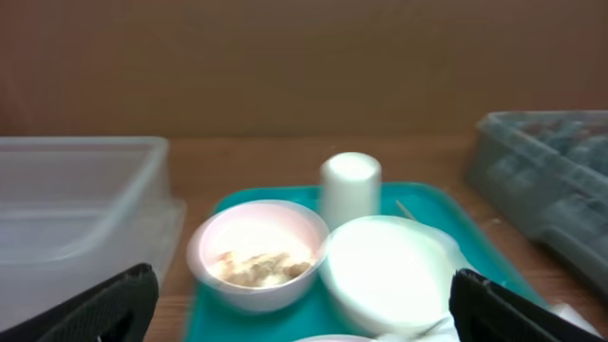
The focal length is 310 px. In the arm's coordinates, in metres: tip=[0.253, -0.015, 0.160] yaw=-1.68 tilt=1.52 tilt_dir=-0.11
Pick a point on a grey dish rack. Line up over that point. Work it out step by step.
Grey dish rack: pixel (537, 172)
Spot straight below the gripper: below the picture
Error right in the picture ~ 0.279 m
Error up in the picture ~ 0.250 m
Picture right, in the arm's axes = (cos(yaw), sin(yaw)) = (cos(-1.68), sin(-1.68)) = (-0.109, -0.994)
Picture up, in the arm's axes = (-sin(yaw), cos(yaw)) = (0.994, -0.109)
Move = error right * picture right + error up * picture up = 0.279 * (-0.109, -0.994) + 0.250 * (0.994, -0.109) = (0.218, -0.305) m
Target = tip + move = (0.253, -0.015) + (0.218, -0.305) = (0.471, -0.320) m
Distance to move = sqrt(0.218**2 + (-0.305)**2) = 0.375 m
Already lined up (within 0.02 m)? 0.375 >= 0.02, so no
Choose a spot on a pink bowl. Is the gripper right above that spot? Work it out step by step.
Pink bowl: pixel (260, 226)
Spot straight below the gripper: below the picture
Error right in the picture ~ -0.040 m
Error up in the picture ~ 0.191 m
Picture right, in the arm's axes = (cos(yaw), sin(yaw)) = (cos(-1.68), sin(-1.68)) = (-0.109, -0.994)
Picture up, in the arm's axes = (-sin(yaw), cos(yaw)) = (0.994, -0.109)
Move = error right * picture right + error up * picture up = -0.040 * (-0.109, -0.994) + 0.191 * (0.994, -0.109) = (0.194, 0.019) m
Target = tip + move = (0.253, -0.015) + (0.194, 0.019) = (0.447, 0.004) m
Distance to move = sqrt(0.194**2 + 0.019**2) = 0.195 m
Lined up (within 0.02 m)? 0.195 >= 0.02, so no
